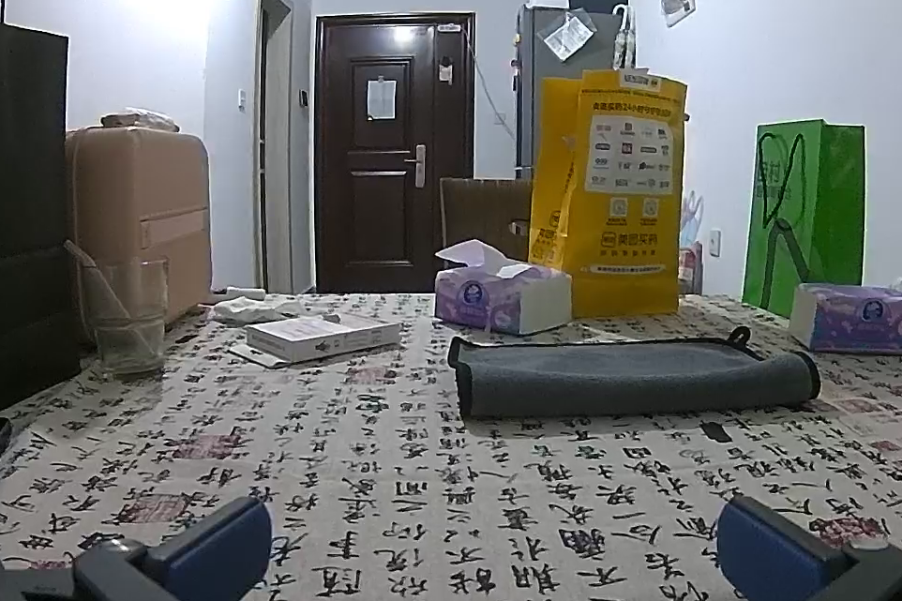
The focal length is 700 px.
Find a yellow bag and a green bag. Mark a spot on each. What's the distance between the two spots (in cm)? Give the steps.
Yellow bag: at (606, 190), depth: about 80.7 cm
Green bag: at (809, 165), depth: about 82.1 cm
Gap in the image plane: about 27.8 cm
Depth gap = 82.1 - 80.7 = 1.4 cm
Distance = sqrt(gap in the image plane^2 + depth gap^2) = sqrt(27.8^2 + 1.4^2) = 27.8 cm
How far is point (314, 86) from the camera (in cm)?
475.9
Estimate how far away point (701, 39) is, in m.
2.28
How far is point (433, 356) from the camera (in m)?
0.67
